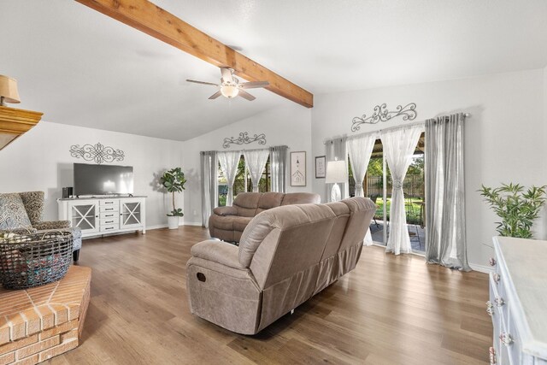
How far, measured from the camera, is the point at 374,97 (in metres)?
4.61

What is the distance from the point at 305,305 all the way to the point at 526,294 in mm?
1951

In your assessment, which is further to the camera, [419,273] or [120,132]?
[120,132]

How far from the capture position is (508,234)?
9.64ft

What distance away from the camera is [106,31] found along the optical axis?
2.98m

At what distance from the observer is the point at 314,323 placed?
214 centimetres

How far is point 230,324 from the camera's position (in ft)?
6.24

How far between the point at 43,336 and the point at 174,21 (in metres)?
3.01

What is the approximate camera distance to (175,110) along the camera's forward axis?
18.2 ft

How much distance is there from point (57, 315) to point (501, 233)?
4.35 meters

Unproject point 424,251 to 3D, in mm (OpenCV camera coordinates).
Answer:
(2398, 1101, 4160)

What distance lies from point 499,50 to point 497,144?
1.15m

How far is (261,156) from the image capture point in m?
6.48

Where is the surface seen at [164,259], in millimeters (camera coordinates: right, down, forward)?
(-1655, 1168, 3975)

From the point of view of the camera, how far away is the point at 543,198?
3.00m

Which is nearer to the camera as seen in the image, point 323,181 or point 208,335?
point 208,335

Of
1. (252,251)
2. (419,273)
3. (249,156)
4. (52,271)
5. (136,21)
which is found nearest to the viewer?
(252,251)

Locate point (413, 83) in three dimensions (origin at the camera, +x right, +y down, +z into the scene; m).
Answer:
(2.21, -1.57, 4.14)

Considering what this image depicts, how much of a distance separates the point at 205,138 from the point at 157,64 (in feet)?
11.7

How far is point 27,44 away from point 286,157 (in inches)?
175

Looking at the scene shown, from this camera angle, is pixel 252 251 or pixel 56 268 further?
pixel 56 268

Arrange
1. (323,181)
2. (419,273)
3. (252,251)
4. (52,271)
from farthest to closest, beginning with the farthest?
(323,181) → (419,273) → (52,271) → (252,251)

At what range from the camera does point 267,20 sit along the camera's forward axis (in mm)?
2738
